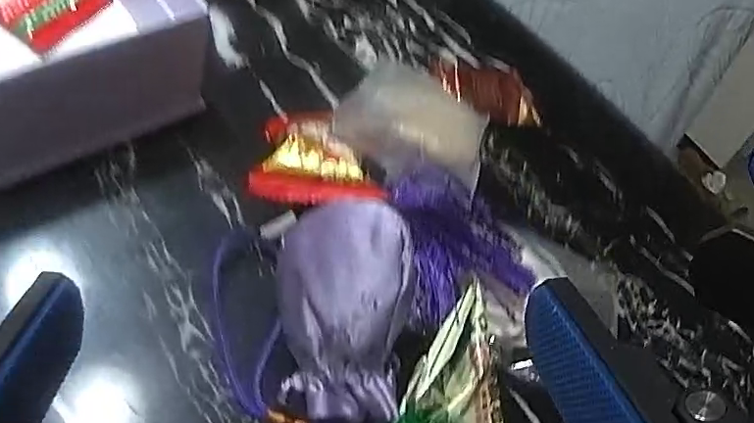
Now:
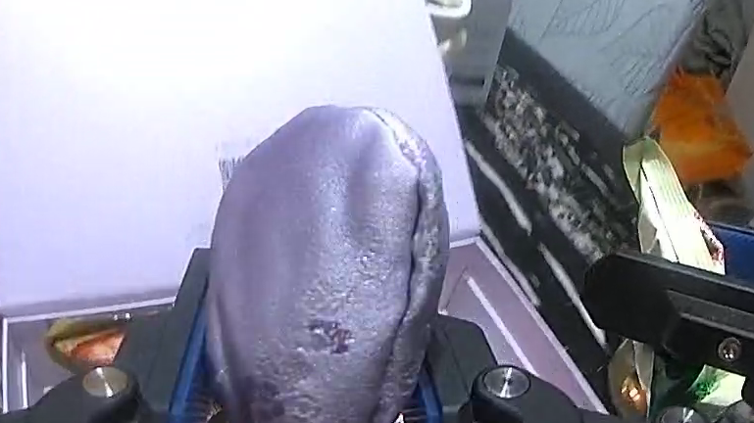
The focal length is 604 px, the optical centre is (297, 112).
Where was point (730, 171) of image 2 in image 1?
out of view
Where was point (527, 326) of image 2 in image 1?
out of view
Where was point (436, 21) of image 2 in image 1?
out of view
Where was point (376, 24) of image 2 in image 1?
out of view
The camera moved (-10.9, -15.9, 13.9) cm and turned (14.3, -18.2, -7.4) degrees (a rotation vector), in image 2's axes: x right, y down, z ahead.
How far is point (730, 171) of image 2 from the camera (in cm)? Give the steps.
Same point in image 1: out of view, so can't triangulate
Depth ~ 129.4 cm
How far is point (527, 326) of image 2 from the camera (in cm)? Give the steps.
Same point in image 1: out of view, so can't triangulate
Depth ~ 24.4 cm
